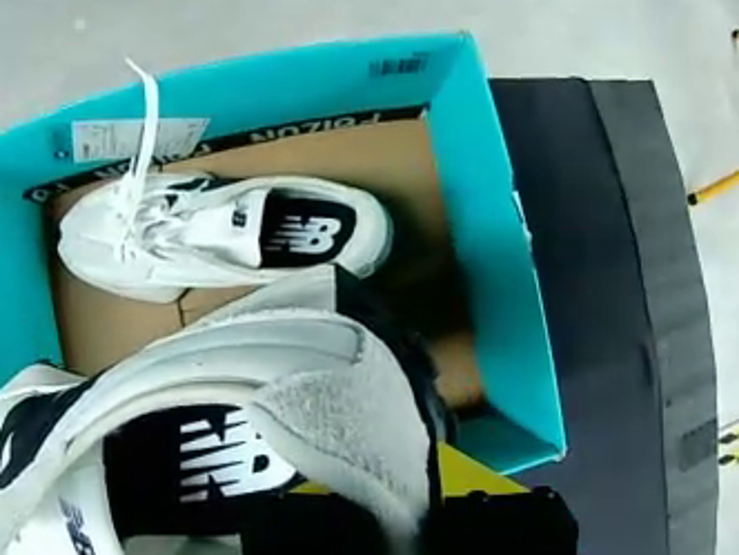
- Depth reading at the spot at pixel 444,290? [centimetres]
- The depth is 40.9 centimetres.
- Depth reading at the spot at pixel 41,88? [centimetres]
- The depth is 114.2 centimetres.
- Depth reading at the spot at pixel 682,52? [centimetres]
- The depth is 132.0 centimetres.
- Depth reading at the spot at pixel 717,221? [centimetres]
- The depth is 126.1 centimetres.
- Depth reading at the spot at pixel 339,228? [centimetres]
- The depth is 36.5 centimetres.
